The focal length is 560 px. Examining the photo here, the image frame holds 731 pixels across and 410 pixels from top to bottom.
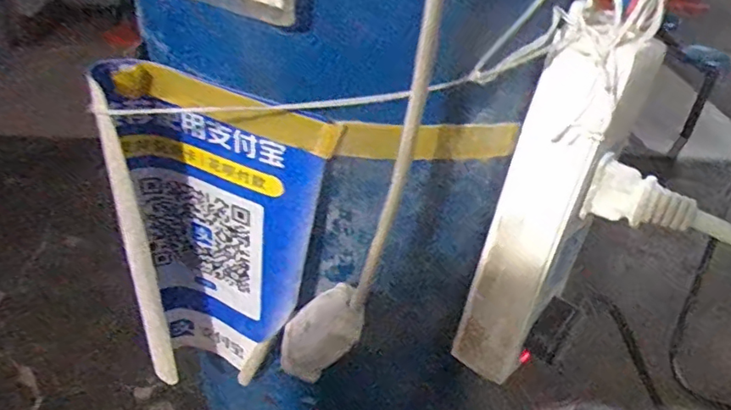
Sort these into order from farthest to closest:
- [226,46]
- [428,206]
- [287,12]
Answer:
[428,206] → [226,46] → [287,12]

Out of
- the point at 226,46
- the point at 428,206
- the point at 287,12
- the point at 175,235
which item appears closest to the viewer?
the point at 287,12

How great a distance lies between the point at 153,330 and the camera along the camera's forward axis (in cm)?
31.0

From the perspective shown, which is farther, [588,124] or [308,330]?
[308,330]

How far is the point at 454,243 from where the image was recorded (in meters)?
0.264

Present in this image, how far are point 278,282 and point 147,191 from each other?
75mm

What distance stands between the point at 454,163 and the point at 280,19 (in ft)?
0.299

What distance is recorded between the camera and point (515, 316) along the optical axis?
261 mm

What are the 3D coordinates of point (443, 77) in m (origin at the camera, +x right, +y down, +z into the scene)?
(0.028, -0.046, 0.202)

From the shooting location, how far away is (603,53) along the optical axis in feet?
0.660

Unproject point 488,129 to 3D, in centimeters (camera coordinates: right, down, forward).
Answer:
(5.0, -3.1, 22.8)

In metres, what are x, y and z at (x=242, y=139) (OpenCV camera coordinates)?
(-0.050, -0.027, 0.227)

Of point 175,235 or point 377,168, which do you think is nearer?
point 377,168

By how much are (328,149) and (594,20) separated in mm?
117

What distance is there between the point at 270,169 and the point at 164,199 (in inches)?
2.62

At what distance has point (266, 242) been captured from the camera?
259 mm

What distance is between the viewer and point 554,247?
0.242 m

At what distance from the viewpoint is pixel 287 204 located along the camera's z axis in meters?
0.240

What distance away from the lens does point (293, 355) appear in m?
0.250

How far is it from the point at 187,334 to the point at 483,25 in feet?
0.797

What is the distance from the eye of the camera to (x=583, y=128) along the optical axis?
8.45 inches

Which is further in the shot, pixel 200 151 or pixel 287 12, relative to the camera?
pixel 200 151
